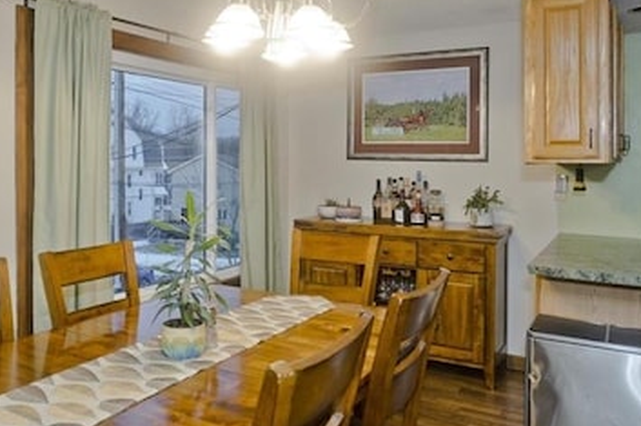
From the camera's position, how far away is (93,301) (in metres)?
3.00

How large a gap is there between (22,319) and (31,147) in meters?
0.83

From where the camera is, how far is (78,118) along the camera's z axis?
9.42 feet

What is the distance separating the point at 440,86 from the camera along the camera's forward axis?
4.40 m

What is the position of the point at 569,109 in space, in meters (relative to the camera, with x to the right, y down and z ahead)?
(1.12, -0.48, 2.80)

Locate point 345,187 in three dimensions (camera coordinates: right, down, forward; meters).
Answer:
(0.19, -0.22, 4.81)

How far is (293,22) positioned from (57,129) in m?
1.46

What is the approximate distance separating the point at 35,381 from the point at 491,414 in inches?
106

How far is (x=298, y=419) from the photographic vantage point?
3.61 feet

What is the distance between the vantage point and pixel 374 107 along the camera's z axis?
4.63 meters

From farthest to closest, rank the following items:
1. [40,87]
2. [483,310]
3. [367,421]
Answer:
[483,310]
[40,87]
[367,421]

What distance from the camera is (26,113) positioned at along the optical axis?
107 inches

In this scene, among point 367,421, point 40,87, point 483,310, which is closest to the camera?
point 367,421

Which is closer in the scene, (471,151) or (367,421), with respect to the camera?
(367,421)

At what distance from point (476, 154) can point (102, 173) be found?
8.54ft

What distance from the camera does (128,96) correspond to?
11.3 ft

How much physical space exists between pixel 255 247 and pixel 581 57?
2495mm

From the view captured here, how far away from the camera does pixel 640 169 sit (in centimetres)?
387

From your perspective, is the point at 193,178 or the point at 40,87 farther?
the point at 193,178

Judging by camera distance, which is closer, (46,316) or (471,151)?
(46,316)

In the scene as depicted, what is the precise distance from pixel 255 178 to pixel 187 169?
1.68ft

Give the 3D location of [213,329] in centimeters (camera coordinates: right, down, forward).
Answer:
(-35, 37, 190)

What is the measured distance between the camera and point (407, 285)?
416cm
